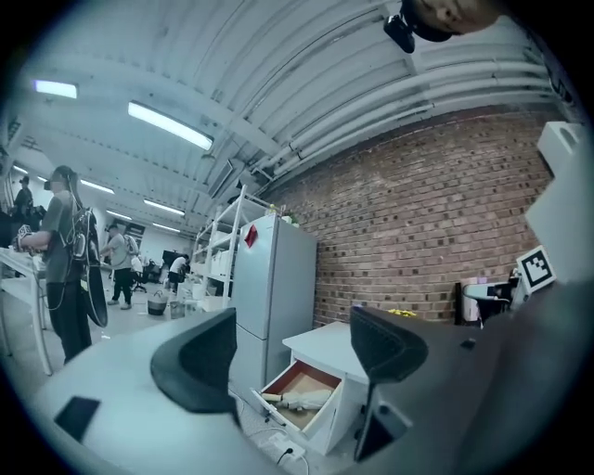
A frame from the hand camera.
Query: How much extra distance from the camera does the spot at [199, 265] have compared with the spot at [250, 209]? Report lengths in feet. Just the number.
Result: 2.5
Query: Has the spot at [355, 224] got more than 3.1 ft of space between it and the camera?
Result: yep
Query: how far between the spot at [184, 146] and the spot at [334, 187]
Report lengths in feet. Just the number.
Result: 8.6
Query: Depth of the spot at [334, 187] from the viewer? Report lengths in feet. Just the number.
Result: 4.8
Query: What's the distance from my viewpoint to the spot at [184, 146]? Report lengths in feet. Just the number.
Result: 5.8
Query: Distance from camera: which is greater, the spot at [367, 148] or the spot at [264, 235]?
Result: spot at [367, 148]
